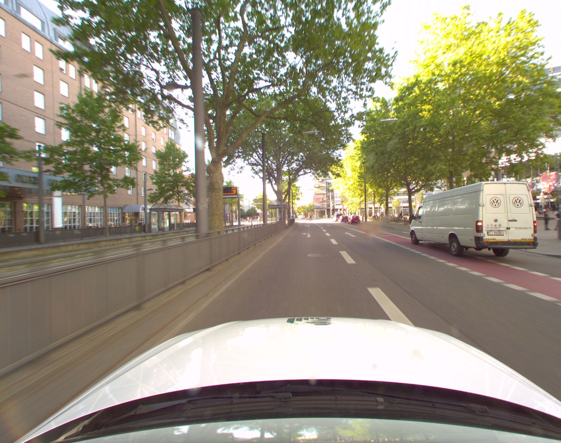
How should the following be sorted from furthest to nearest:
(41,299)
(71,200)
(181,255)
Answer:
(71,200) > (181,255) > (41,299)

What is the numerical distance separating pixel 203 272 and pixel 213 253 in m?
0.55

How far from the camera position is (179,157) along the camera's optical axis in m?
35.1

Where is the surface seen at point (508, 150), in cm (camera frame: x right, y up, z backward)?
(1884, 575, -2061)

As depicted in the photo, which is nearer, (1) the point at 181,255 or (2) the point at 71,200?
(1) the point at 181,255

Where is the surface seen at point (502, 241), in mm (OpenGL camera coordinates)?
(6759, -595, -7669)

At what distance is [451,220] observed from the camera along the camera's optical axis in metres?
9.78

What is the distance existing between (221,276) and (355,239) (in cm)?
1212

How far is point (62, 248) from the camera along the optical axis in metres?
16.5

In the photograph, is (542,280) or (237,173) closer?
(542,280)

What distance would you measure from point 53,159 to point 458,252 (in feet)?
85.1

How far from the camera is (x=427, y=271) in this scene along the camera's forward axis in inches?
276

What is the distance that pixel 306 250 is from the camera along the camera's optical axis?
11953mm

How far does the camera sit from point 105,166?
2215 centimetres

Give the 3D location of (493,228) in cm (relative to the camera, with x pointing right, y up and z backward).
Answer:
(655, -22, -775)

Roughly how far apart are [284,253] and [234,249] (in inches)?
109

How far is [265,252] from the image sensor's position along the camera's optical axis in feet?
37.0

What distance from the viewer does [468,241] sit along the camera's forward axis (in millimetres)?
8690

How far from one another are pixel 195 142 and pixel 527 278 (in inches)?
345

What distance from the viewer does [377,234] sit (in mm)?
20244

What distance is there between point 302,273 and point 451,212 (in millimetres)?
6670

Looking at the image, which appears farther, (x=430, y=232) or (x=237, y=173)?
(x=237, y=173)

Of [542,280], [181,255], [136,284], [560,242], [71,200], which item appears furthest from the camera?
[71,200]
